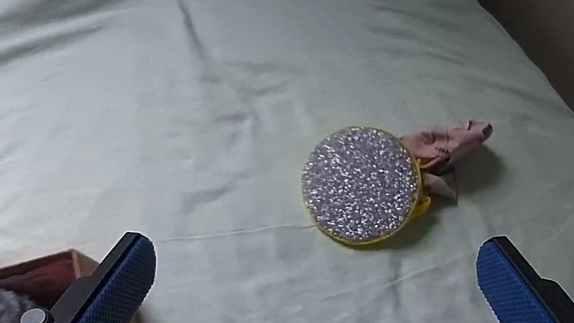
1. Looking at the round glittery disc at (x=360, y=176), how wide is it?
10.5 cm
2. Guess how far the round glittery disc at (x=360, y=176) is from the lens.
34.4 cm
